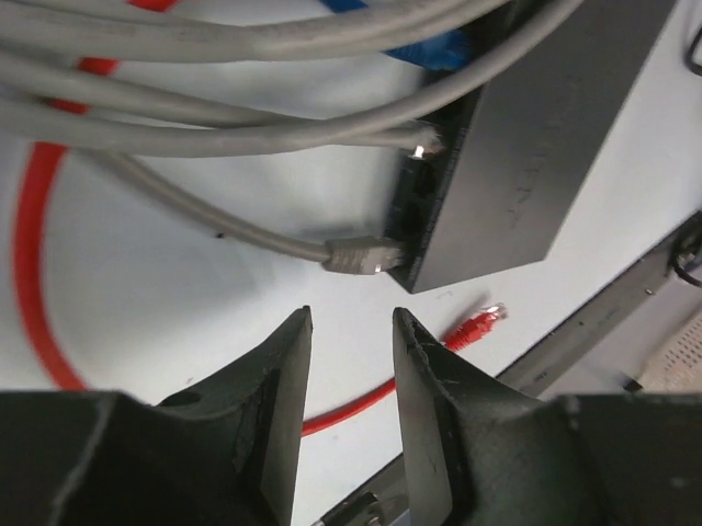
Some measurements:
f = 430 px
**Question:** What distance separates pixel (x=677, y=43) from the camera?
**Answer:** 0.235 m

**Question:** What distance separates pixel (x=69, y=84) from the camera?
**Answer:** 0.085 m

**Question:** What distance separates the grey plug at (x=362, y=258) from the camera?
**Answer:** 0.157 m

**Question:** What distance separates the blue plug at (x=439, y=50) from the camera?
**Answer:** 0.123 m

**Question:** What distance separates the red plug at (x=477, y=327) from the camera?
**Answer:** 0.261 m

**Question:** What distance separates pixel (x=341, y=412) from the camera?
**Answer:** 0.243 m

